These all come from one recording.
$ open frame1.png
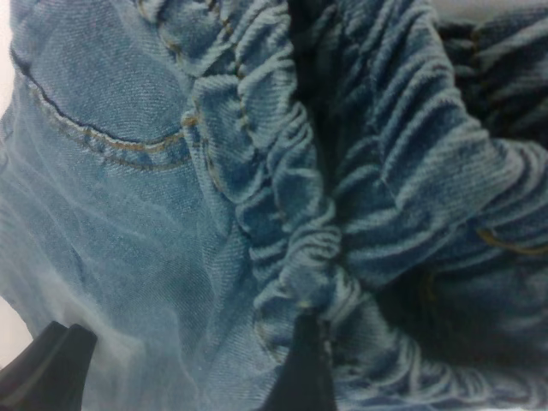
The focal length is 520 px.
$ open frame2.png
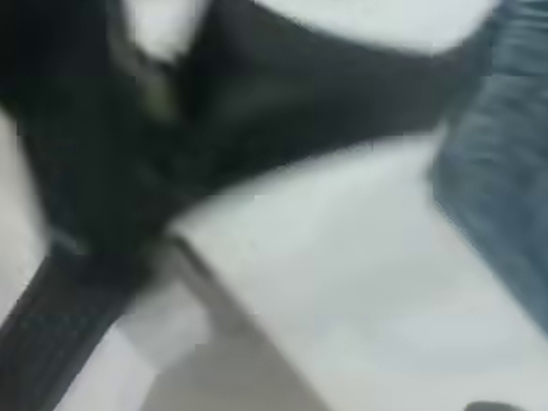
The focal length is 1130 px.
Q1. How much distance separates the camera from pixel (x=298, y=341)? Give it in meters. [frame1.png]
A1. 0.111 meters

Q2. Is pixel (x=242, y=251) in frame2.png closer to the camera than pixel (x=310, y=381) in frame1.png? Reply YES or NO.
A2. NO

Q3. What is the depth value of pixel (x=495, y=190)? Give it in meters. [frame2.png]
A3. 0.469 meters

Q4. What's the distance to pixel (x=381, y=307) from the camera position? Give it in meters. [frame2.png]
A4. 0.512 meters

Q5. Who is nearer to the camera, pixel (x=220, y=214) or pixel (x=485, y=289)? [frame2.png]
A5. Pixel (x=485, y=289)

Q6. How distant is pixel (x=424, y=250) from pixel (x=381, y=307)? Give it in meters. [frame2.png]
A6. 0.035 meters

